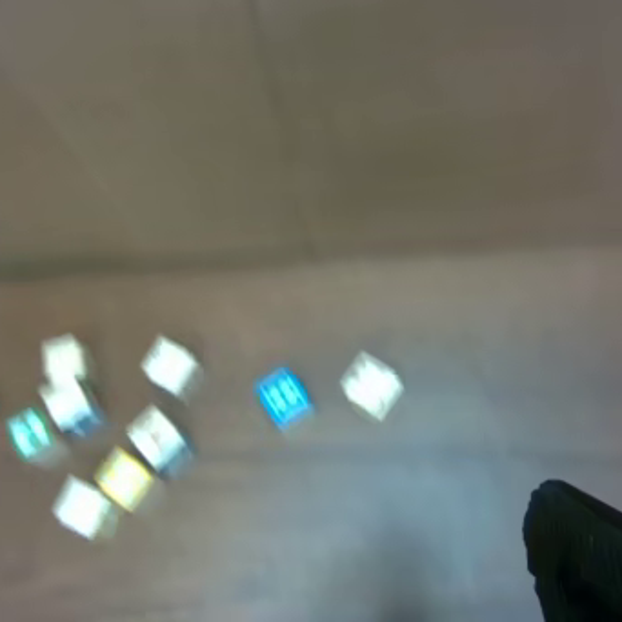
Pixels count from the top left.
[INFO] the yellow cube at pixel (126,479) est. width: 4.0 cm
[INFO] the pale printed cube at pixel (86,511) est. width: 3.2 cm
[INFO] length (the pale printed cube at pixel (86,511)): 4.8 cm
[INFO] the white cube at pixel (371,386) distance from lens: 41.8 cm
